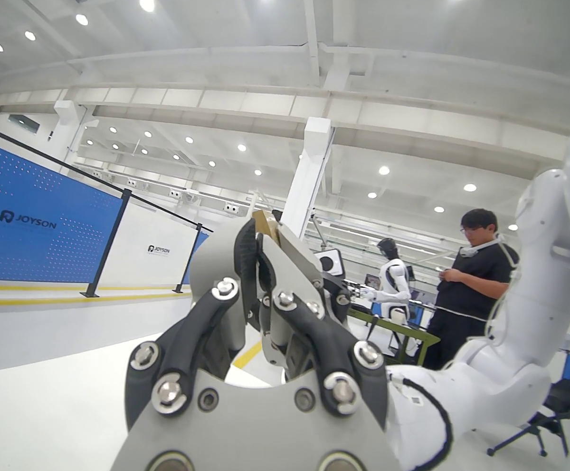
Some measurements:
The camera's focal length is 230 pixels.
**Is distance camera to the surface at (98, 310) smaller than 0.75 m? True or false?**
False

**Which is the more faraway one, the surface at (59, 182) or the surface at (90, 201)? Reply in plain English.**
It would be the surface at (90, 201).

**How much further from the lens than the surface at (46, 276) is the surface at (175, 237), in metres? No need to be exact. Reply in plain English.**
It's 1.5 m farther away.

